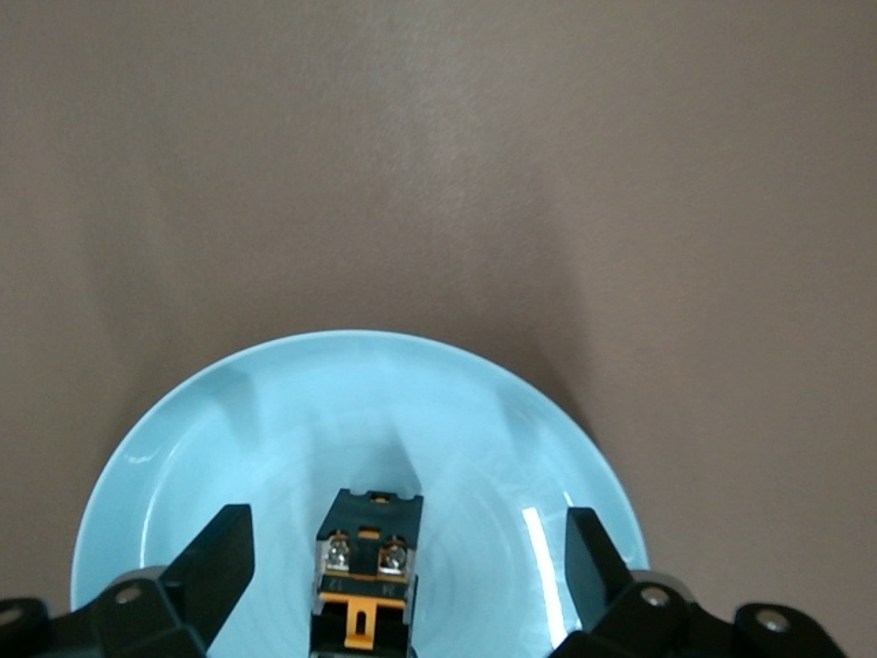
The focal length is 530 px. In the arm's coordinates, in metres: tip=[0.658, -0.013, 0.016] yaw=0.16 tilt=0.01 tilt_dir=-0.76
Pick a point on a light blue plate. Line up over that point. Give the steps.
Light blue plate: pixel (296, 418)
Going straight down, the gripper lands at: (409, 535)
Offset right in the image ~ -0.037 m
Offset up in the image ~ 0.033 m
Image right, in the arm's axes = (cos(yaw), sin(yaw)) = (cos(0.16), sin(0.16)) = (0.987, 0.159)
Image up, in the arm's axes = (-sin(yaw), cos(yaw)) = (-0.159, 0.987)
Move = offset right * image right + offset up * image up = -0.037 * (0.987, 0.159) + 0.033 * (-0.159, 0.987) = (-0.042, 0.027) m
Goal = tip + move = (0.658, -0.013) + (-0.042, 0.027) = (0.616, 0.014) m
Length of the move = sqrt((-0.042)**2 + 0.027**2) = 0.050 m
Lined up already (within 0.02 m)? 0.050 >= 0.02, so no
